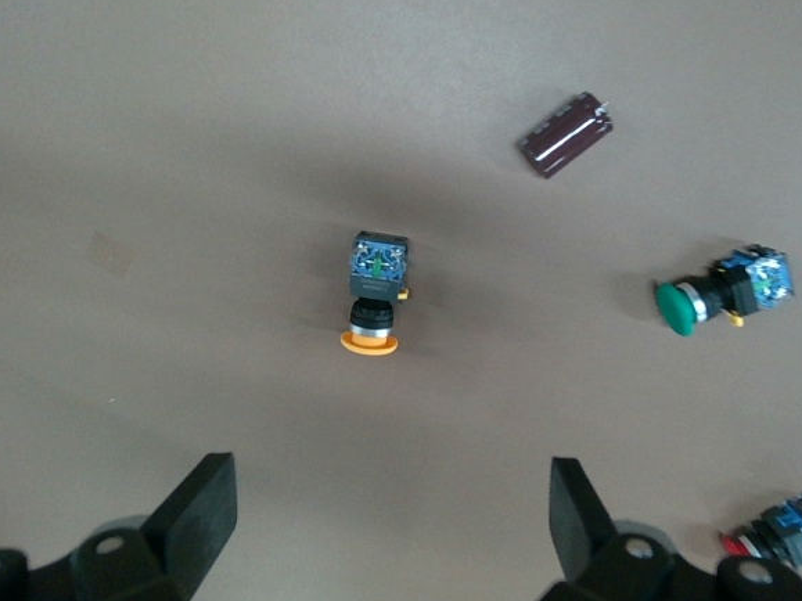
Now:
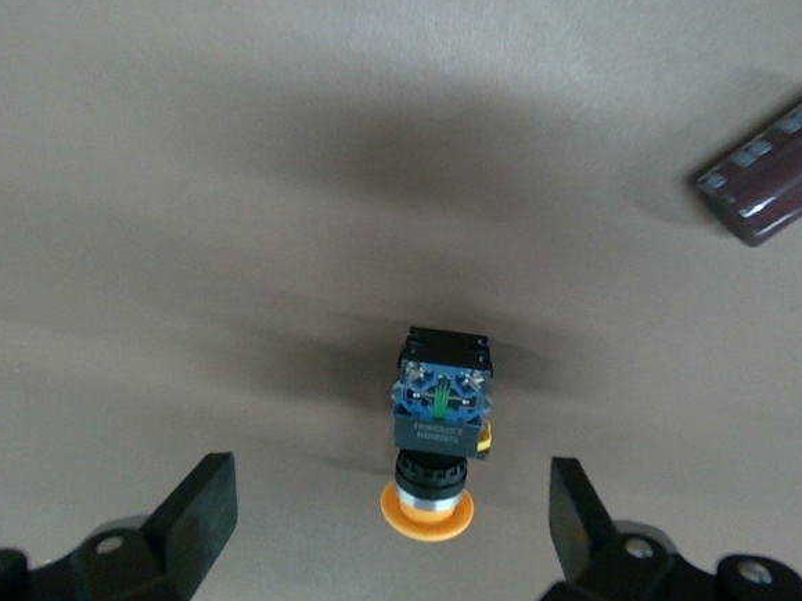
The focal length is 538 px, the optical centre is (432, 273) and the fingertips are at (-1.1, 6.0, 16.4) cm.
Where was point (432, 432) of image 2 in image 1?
[371, 284]
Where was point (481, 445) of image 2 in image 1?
[400, 295]
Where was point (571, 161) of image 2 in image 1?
[453, 133]
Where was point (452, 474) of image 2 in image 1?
[383, 314]
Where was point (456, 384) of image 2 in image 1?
[386, 255]
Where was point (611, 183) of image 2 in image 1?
[475, 147]
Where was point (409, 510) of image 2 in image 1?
[358, 339]
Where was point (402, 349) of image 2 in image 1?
[355, 237]
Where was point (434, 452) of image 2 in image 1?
[372, 298]
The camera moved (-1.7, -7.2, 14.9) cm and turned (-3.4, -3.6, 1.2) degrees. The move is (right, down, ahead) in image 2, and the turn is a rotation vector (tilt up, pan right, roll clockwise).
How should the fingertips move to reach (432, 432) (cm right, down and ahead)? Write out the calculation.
Match in image 1: (371, 284)
Lens distortion: small
Without the rotation = (371, 284) rotated by (3.4, 3.6, -1.2) degrees = (405, 253)
Disparity in y = 253 - 432 = -179 px
Pixels from centre = 253 - 273 = -20 px
Depth = (focal length × move down - pixels from centre × move ahead) / disparity = (538 × (-7.2) - (-20) × 14.9) / (-179) = (-3873.6 - (-298)) / (-179) = -3575.6 / (-179) = 20.0 cm
Right of the camera = (x - centre x) × depth / focal length = (432 - 432) × 20.0 / 538 = 0.0 cm
Down from the camera = (y - centre y) × depth / focal length = (432 - 273) × 20.0 / 538 = 5.9 cm
Offset = (right, down, depth) - fingertips = (0.0, 5.9, 20.0) - (-1.1, 6.0, 16.4) = (1.1, -0.1, 3.6) cm
Between the fingers? no
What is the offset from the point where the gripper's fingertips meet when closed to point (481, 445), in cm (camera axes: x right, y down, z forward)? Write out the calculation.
Match in image 1: (400, 295)
Lens distortion: small
Without the rotation = (400, 295) rotated by (3.4, 3.6, -1.2) degrees = (434, 263)
Disparity in y = 263 - 445 = -182 px
Pixels from centre = 263 - 273 = -10 px
Depth = (focal length × move down - pixels from centre × move ahead) / disparity = (538 × (-7.2) - (-10) × 14.9) / (-182) = (-3873.6 - (-149)) / (-182) = -3724.6 / (-182) = 20.5 cm
Right of the camera = (x - centre x) × depth / focal length = (481 - 432) × 20.5 / 538 = 1.9 cm
Down from the camera = (y - centre y) × depth / focal length = (445 - 273) × 20.5 / 538 = 6.6 cm
Offset = (right, down, depth) - fingertips = (1.9, 6.6, 20.5) - (-1.1, 6.0, 16.4) = (3.0, 0.6, 4.1) cm
Between the fingers? no
